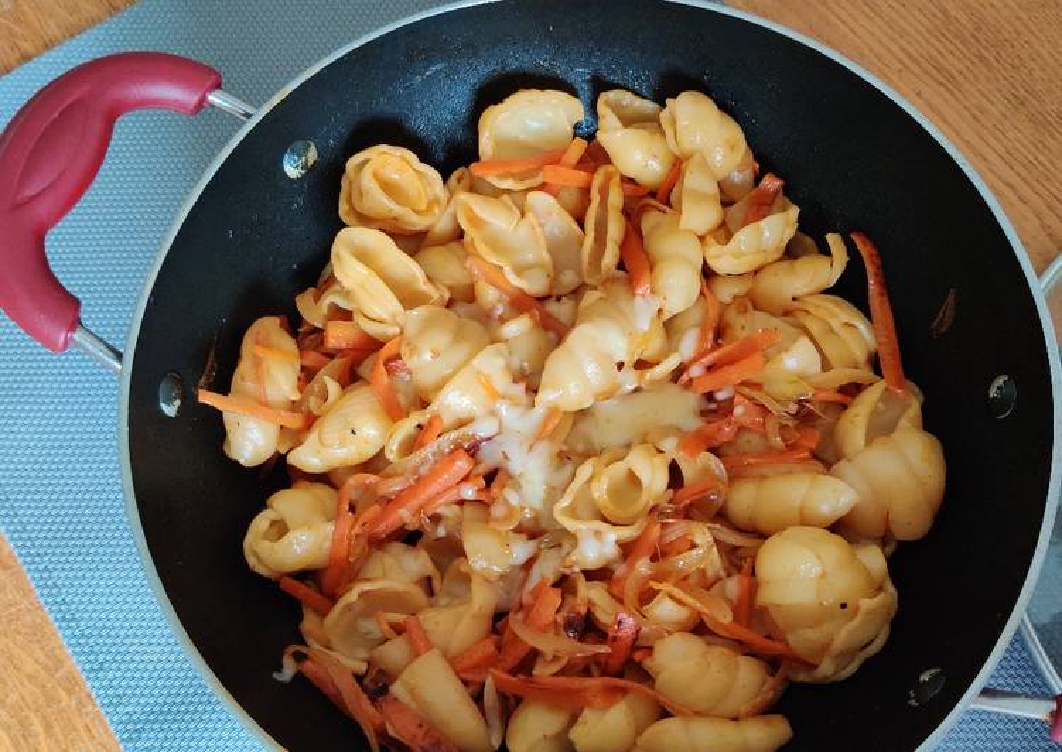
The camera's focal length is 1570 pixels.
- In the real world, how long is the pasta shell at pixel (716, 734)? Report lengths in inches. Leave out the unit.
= 1.7
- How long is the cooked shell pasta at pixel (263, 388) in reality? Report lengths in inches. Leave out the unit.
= 1.9
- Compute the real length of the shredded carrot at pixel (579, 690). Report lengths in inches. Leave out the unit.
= 2.3
